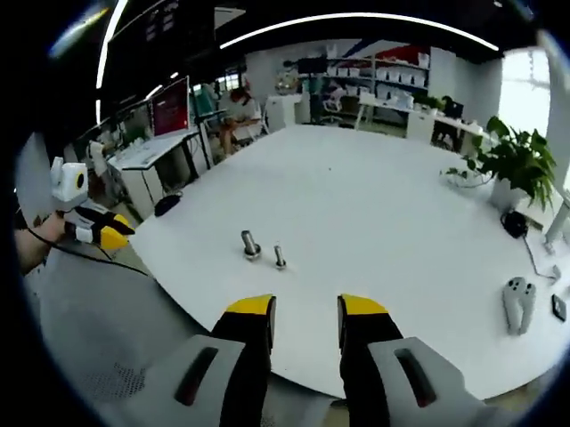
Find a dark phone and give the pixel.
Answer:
(557, 307)

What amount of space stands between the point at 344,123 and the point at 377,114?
1.100 metres

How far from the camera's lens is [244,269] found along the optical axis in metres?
0.348

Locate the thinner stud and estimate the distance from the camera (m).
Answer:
(280, 257), 0.336 m

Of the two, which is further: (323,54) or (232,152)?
(323,54)

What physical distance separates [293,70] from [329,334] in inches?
215.15

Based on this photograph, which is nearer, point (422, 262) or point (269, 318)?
point (269, 318)

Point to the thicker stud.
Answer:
[250,245]

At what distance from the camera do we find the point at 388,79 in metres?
3.552

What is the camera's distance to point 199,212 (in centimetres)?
50.5

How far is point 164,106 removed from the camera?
59.4cm

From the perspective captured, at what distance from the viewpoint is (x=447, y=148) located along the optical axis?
260.2cm

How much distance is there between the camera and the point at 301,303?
288 millimetres

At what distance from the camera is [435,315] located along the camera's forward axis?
231 mm

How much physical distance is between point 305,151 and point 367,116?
15.193ft

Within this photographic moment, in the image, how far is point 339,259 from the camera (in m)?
0.353

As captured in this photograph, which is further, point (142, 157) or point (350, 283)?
point (142, 157)

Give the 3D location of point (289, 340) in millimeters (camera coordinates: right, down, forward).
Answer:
(-17, 192, 239)

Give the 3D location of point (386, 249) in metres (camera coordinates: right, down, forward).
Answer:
(0.181, 0.074, 0.359)

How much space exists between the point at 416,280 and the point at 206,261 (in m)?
0.431
